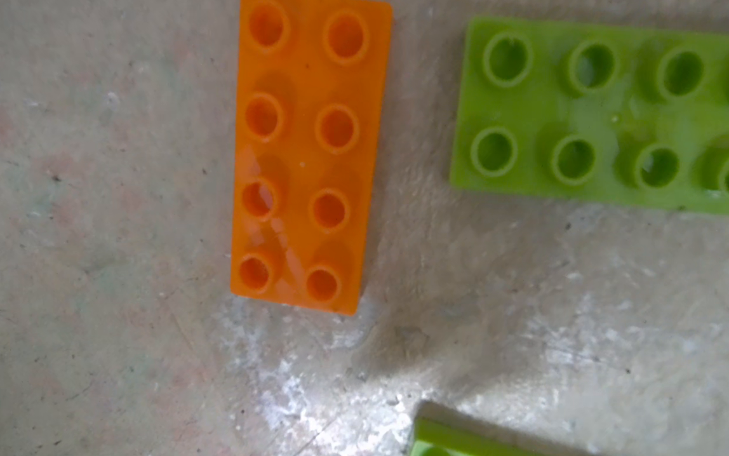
<question>What distance is the spot at (207,101) from the camera at?</question>
<answer>Somewhere near 0.109 m.</answer>
<question>What's the distance from my viewpoint to the spot at (276,135)?</question>
<answer>0.093 m, roughly.</answer>
<question>Using depth, how far is the spot at (148,63) from the spot at (232,429)?</question>
<answer>Just about 0.095 m.</answer>
<question>Please tell me the depth of the spot at (301,453) as seen from the camera.</question>
<answer>Its depth is about 0.124 m.</answer>
<question>Distance of the spot at (148,63) from the lens?</question>
<answer>It's roughly 0.109 m from the lens.</answer>
<question>What distance separates the spot at (345,286) from the camera?</question>
<answer>That's 0.100 m.</answer>
